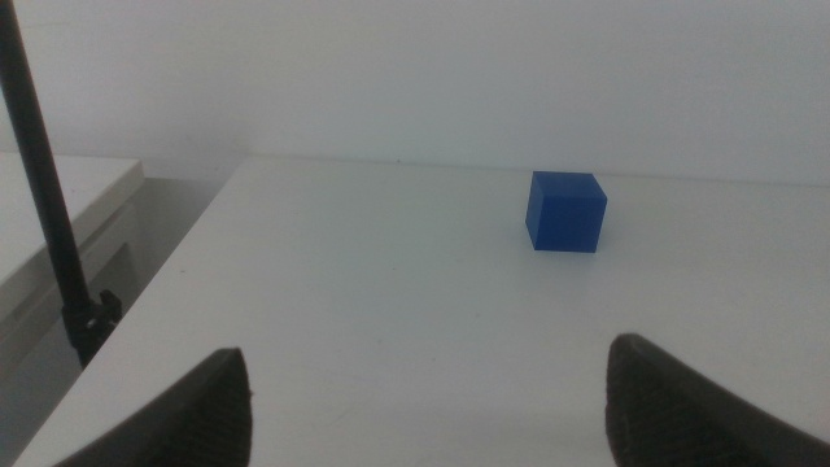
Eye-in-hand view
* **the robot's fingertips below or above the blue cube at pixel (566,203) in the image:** Below.
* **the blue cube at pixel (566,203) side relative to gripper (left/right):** Right.
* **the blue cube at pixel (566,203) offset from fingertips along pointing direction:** 34cm.
